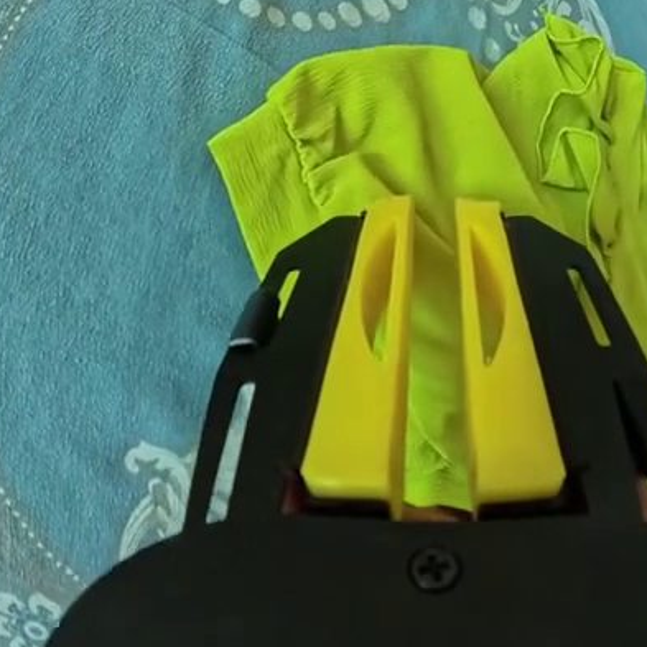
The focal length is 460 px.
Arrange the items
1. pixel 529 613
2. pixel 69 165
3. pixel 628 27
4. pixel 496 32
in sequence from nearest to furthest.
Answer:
pixel 529 613 → pixel 69 165 → pixel 496 32 → pixel 628 27

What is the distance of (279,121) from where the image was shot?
0.642ft

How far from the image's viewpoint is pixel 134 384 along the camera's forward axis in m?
0.187

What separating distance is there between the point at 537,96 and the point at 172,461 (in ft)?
0.965

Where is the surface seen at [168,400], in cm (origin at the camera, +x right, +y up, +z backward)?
(-6.5, -3.3, -19.3)

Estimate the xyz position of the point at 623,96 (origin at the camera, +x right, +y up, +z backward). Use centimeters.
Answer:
(25.8, 19.2, -31.0)

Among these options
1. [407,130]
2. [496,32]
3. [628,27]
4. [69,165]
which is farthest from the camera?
[628,27]

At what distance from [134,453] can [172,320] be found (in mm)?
58

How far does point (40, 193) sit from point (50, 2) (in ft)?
0.287

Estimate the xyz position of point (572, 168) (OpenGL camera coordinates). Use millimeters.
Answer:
(164, 99, -264)

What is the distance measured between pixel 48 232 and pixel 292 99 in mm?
121

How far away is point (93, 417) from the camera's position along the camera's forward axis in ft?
0.592

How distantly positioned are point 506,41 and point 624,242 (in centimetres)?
18.8

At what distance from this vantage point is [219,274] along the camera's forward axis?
0.662 feet

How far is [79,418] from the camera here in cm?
17.8

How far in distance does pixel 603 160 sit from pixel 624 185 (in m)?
0.064

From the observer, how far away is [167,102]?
18.7cm

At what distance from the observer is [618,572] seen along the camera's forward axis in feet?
0.155

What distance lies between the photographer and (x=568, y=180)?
265mm

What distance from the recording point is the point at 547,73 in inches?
9.99

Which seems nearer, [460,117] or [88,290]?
[88,290]

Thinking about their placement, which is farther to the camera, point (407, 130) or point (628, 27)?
point (628, 27)

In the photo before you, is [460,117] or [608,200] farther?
[608,200]
